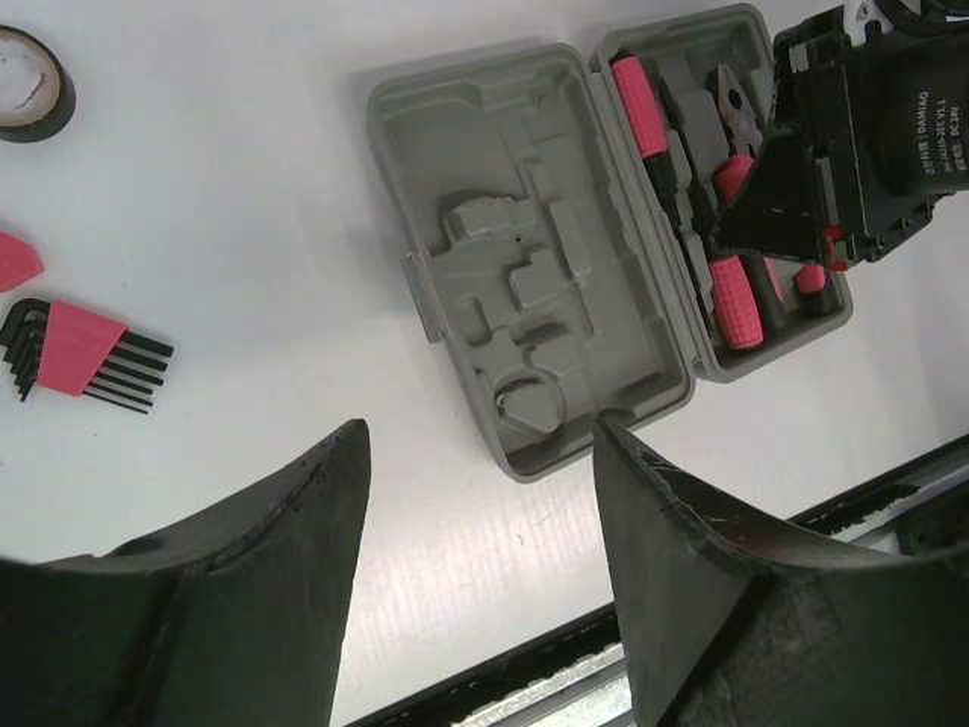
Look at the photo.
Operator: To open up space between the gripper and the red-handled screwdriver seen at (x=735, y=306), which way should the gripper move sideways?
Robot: left
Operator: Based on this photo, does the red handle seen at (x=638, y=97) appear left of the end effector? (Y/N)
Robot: N
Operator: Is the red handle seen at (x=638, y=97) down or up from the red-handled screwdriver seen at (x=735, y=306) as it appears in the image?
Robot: up
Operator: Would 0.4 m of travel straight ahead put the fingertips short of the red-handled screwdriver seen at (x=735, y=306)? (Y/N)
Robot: N
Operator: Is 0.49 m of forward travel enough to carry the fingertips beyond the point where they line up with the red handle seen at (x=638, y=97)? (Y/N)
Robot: Y
